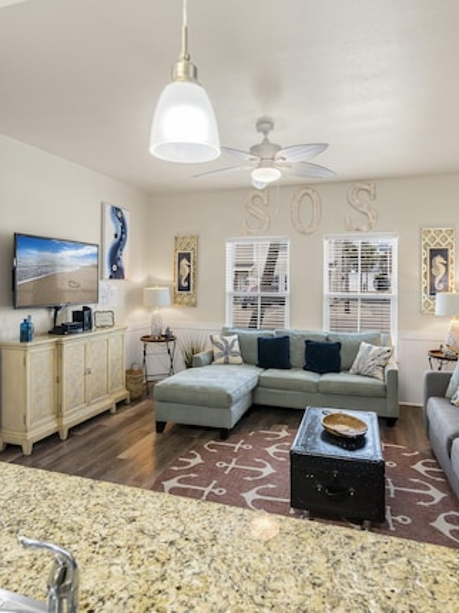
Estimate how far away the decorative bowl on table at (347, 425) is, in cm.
280.9
